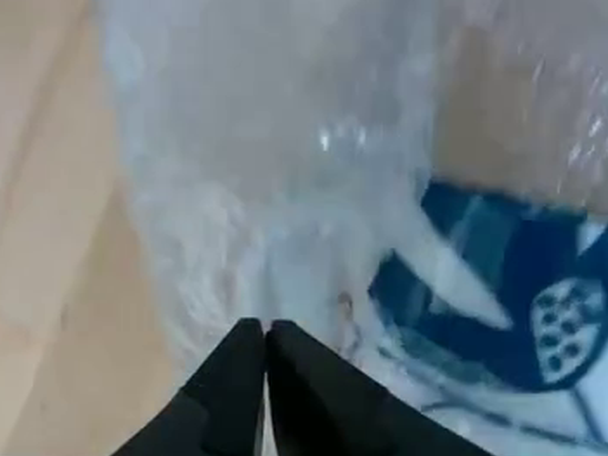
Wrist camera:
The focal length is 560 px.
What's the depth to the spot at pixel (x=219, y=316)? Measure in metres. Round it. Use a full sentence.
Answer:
The spot at pixel (x=219, y=316) has a depth from the camera of 0.20m.
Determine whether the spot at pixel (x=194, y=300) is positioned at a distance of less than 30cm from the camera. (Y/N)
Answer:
Y
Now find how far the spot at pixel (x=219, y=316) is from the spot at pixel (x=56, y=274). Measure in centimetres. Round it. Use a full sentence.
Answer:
The real-world distance between the spot at pixel (x=56, y=274) and the spot at pixel (x=219, y=316) is approximately 7cm.
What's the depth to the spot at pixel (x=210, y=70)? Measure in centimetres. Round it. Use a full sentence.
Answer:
The spot at pixel (x=210, y=70) lies at roughly 20cm from the camera.
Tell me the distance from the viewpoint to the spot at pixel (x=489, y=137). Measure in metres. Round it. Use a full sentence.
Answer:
The depth of the spot at pixel (x=489, y=137) is 0.19m.
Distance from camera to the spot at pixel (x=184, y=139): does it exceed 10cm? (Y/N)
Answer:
Y
